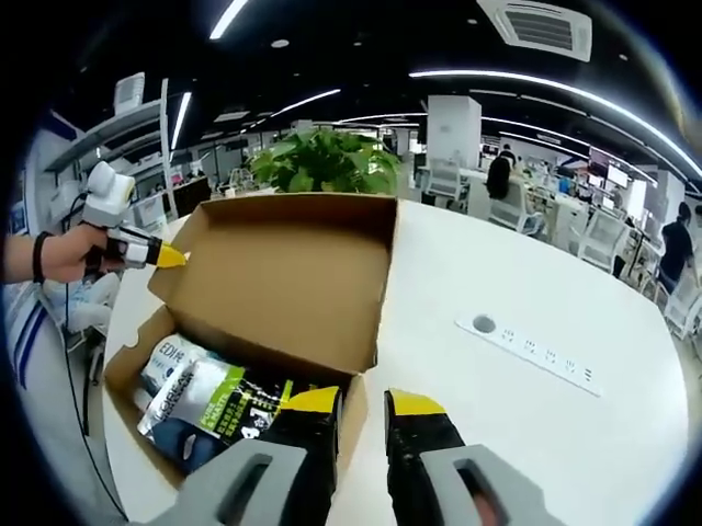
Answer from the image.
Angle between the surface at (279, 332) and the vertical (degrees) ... 60
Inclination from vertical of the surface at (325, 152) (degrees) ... 2
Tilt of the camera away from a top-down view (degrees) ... 62
